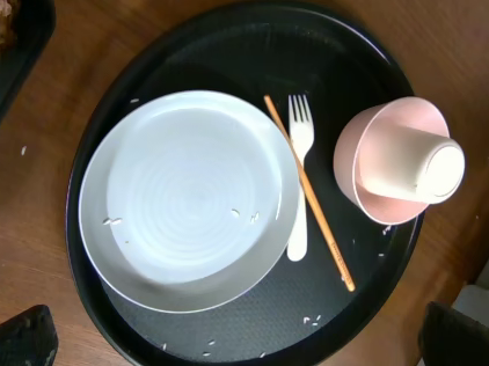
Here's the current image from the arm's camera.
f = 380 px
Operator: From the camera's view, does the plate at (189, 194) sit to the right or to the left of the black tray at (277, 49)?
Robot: left
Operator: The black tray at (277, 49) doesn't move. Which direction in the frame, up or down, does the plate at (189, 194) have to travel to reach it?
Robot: up
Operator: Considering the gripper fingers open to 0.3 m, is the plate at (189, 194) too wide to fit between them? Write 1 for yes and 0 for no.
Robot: 0
